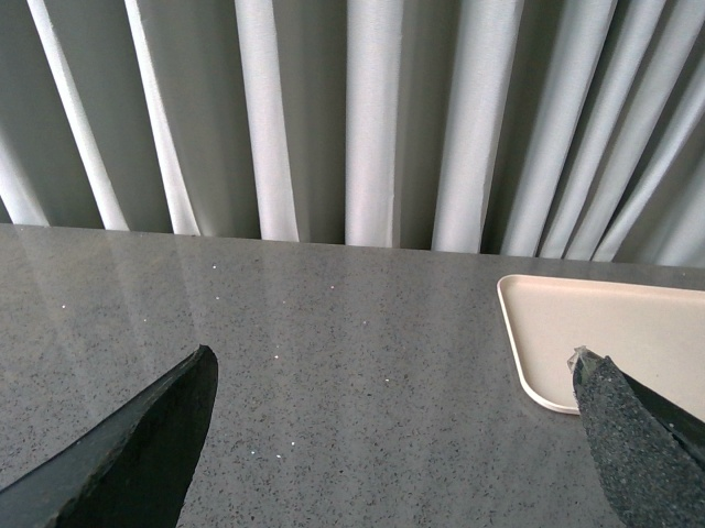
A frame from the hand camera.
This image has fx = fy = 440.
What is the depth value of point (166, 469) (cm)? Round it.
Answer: 8
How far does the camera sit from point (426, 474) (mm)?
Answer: 342
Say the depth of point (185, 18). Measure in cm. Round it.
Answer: 51
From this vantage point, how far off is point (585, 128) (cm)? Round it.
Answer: 53
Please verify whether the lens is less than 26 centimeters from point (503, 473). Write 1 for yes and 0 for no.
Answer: 0
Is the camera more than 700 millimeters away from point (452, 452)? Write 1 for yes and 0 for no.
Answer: 0
